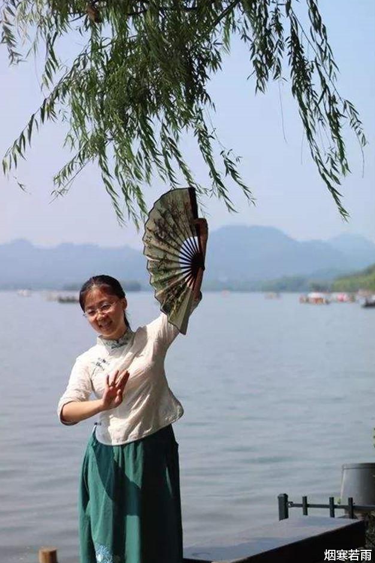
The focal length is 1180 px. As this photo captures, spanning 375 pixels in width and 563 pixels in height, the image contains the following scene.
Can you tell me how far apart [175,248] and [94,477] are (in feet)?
2.15

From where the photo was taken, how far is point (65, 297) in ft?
147

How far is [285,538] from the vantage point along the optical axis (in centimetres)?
329

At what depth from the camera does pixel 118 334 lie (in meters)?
3.16

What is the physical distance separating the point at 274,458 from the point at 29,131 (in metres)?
8.12

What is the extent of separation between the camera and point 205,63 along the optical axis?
3.91 m

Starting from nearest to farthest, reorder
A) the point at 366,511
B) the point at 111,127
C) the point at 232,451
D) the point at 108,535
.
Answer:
1. the point at 108,535
2. the point at 111,127
3. the point at 366,511
4. the point at 232,451

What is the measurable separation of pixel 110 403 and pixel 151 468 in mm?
226

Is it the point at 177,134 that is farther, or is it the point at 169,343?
the point at 177,134

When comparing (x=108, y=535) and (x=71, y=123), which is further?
(x=71, y=123)

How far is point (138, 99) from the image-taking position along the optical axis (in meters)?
3.78

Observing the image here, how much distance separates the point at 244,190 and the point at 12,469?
8.01 meters

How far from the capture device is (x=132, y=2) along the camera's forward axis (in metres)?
3.74

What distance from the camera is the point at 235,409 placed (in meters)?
16.3

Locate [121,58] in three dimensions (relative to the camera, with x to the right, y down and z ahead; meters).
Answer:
(-0.21, -0.72, 3.81)

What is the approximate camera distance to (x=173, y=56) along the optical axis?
363cm

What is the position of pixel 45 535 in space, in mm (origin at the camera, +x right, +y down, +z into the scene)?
(-947, 1694, 7874)

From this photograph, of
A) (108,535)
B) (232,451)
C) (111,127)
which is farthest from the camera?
(232,451)

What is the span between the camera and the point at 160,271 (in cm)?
326

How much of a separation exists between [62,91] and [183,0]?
49 cm

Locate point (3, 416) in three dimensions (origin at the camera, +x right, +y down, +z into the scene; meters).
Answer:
(-2.38, 1.74, 15.32)

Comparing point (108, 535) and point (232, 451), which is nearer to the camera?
point (108, 535)

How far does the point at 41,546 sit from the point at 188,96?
4.50 meters
